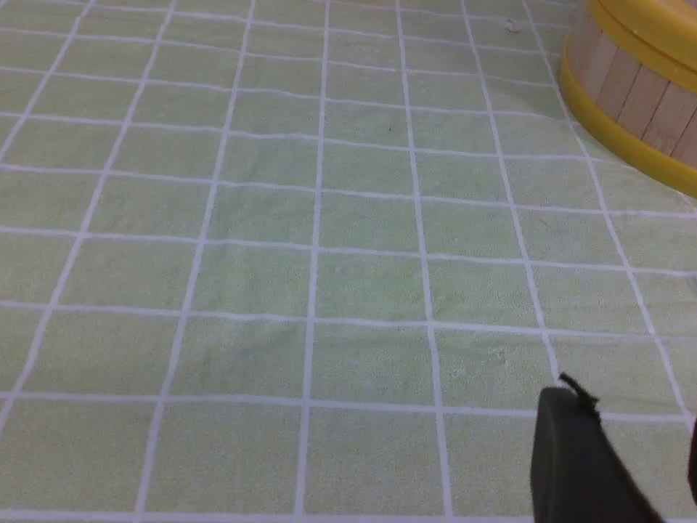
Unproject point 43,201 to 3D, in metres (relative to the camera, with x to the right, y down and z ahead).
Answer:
(-0.130, -0.026, 0.290)

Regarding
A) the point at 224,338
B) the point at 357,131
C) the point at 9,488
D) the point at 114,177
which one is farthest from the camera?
the point at 357,131

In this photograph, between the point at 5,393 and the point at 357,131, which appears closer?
the point at 5,393

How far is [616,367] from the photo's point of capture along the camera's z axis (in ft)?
0.835

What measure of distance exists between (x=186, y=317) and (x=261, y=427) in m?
0.056

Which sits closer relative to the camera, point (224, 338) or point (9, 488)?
point (9, 488)

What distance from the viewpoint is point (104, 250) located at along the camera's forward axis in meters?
0.274

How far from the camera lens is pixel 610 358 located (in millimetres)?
257

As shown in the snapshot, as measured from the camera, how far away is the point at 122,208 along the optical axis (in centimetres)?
29.2

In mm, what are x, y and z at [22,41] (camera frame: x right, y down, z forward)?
(-180, -122, 378)

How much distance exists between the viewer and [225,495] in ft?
0.676

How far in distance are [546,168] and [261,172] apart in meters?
0.149

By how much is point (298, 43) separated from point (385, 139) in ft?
0.347

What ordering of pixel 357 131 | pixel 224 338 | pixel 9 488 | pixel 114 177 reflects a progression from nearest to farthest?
pixel 9 488
pixel 224 338
pixel 114 177
pixel 357 131

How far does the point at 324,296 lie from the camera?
267 millimetres

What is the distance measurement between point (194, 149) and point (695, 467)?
0.888 ft

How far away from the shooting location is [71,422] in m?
0.219

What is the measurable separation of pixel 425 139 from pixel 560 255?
3.95 inches

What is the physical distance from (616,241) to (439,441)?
5.73 inches

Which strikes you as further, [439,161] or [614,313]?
[439,161]

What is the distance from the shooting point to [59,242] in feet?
0.902

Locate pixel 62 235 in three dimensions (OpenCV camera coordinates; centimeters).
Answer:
(-11.7, -1.1, 27.7)

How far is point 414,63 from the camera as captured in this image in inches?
16.01
